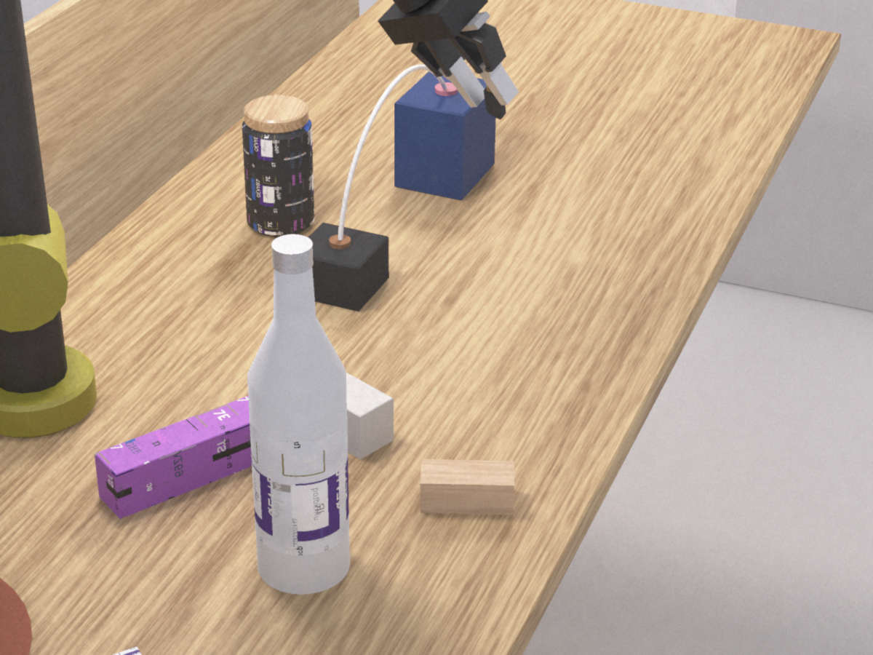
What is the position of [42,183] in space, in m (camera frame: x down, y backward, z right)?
(-0.124, -1.548, -0.340)

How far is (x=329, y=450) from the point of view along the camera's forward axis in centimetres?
138.1

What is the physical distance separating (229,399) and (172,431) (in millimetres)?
135

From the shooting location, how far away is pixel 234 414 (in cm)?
157.6

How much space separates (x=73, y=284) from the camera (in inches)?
73.22

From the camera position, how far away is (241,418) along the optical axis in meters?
1.572

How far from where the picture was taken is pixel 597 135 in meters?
2.178

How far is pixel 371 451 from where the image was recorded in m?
1.607

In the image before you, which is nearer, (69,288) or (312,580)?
(312,580)

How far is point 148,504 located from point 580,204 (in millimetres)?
699

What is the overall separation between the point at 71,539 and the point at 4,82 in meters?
0.383

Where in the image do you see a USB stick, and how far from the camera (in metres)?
[493,105], 1.606 metres

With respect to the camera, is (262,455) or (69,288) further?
(69,288)

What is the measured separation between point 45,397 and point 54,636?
289mm

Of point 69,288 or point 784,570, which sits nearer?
point 69,288

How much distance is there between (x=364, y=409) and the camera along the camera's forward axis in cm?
158.5

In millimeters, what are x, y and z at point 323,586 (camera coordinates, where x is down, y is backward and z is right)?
(209, -1445, -91)

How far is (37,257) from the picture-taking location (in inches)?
60.59

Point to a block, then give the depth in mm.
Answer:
[467,487], 1521 mm
